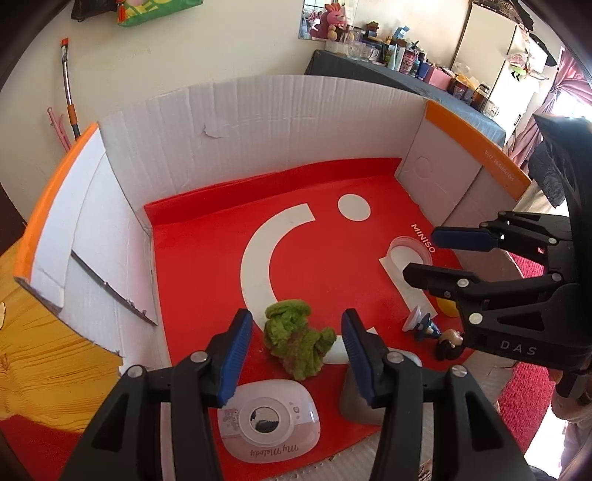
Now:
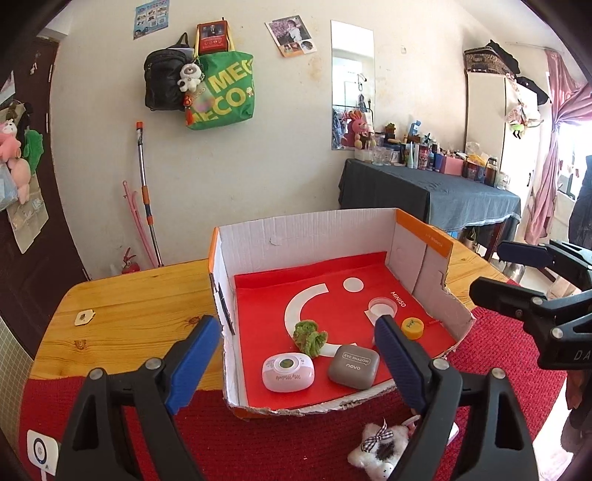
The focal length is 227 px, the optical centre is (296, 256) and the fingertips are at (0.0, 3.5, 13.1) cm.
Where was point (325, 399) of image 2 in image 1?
[338, 449]
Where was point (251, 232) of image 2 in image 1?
[164, 117]
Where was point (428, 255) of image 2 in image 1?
[479, 183]
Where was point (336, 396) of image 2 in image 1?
[356, 439]
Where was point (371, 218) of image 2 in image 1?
[391, 105]
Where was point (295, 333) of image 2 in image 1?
[267, 335]
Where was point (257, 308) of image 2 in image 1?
[192, 257]
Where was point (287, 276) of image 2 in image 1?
[242, 194]
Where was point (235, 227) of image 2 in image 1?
[130, 112]
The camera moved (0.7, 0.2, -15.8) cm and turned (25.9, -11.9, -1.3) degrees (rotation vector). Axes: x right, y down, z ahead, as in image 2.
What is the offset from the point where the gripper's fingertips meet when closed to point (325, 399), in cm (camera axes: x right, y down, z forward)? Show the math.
Match in image 1: (338, 449)
Lens distortion: too large to triangulate
Depth: about 18.9 cm
Right of the camera: about 2.8 cm
Down from the camera: about 13.9 cm
Offset = (right, down, depth) - fingertips = (2.8, 13.9, 18.9) - (0.0, 3.5, 13.1) = (2.8, 10.4, 5.8) cm
Between the fingers? no
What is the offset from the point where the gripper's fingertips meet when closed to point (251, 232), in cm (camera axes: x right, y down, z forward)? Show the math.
Match in image 1: (164, 117)
Lens distortion: too large to triangulate
Depth: about 30.6 cm
Right of the camera = (x - centre x) * depth / focal length = (251 - 296) * 30.6 / 227 = -6.1 cm
Down from the camera = (y - centre y) * depth / focal length = (232 - 256) * 30.6 / 227 = -3.2 cm
Offset = (right, down, depth) - fingertips = (-6.1, -3.2, 30.6) - (0.0, 3.5, 13.1) = (-6.1, -6.7, 17.5) cm
Between the fingers? no
